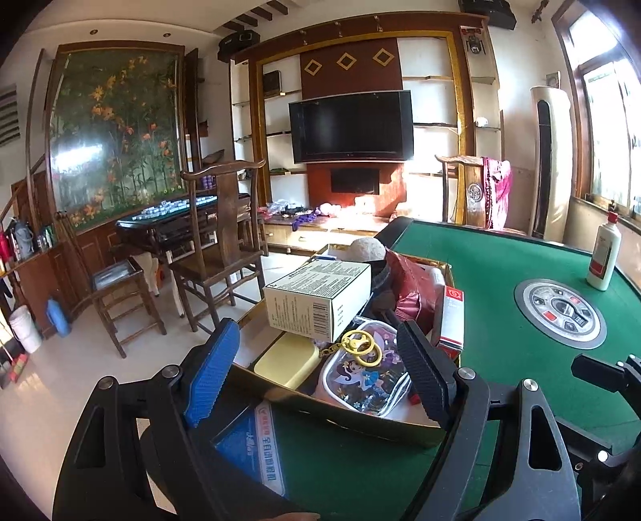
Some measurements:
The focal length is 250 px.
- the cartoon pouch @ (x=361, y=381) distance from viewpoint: 18.5 cm
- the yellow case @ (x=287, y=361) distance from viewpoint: 21.3 cm
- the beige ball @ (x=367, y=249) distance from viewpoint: 38.0 cm
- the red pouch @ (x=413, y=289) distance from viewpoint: 29.3 cm
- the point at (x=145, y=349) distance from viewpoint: 124.9 cm
